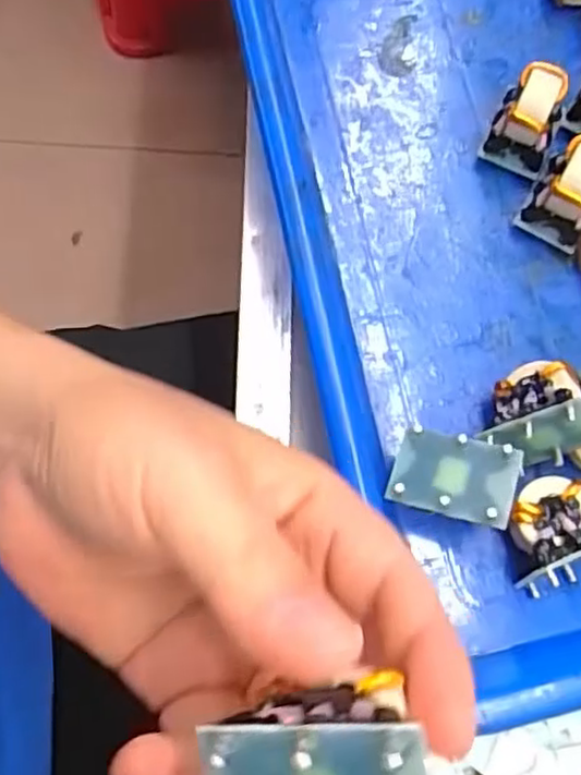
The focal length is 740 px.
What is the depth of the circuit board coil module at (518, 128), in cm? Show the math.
Opposite edges: (552, 63), (504, 169)
Real size: about 4.7 cm
Size in the image = sqrt((552 - 504)^2 + (169 - 63)^2) = 116 px
Depth = focal length * real size / size in the image = 740 * 4.7 / 116 = 30.0 cm
